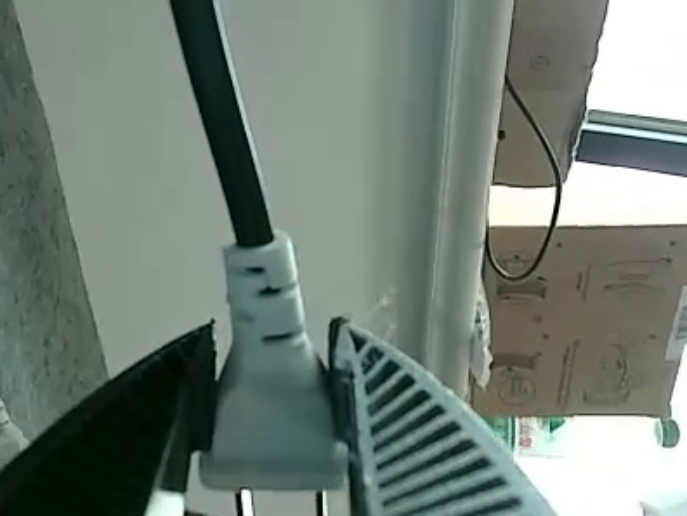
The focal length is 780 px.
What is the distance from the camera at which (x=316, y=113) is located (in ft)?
1.529

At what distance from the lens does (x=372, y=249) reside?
0.515m

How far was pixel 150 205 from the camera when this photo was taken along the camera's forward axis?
504mm

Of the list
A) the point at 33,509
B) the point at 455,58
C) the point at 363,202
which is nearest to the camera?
the point at 33,509

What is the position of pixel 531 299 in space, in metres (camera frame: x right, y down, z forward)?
(0.125, 0.028, 0.537)

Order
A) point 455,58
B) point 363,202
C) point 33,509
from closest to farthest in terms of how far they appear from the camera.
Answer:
point 33,509, point 455,58, point 363,202

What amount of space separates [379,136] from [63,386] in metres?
0.256

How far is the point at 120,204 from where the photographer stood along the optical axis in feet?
1.648

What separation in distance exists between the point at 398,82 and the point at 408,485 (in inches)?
15.01

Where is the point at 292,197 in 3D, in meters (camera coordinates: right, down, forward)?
(-0.032, -0.039, 0.496)

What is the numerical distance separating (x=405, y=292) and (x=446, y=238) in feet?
0.243

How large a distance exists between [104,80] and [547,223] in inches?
11.35

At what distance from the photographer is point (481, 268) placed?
48.2 cm

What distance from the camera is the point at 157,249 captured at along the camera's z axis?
52.3 cm

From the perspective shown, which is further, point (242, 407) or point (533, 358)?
point (533, 358)

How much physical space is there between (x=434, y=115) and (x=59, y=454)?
39.3 cm

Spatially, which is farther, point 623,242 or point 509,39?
point 623,242

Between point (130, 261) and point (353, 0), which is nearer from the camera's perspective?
point (353, 0)

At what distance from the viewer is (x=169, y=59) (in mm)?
451

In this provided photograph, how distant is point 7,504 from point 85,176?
429 mm

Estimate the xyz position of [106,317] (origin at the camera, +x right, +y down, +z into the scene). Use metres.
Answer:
(-0.170, 0.043, 0.552)

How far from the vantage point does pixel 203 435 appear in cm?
11.9

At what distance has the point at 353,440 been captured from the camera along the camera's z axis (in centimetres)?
10.6
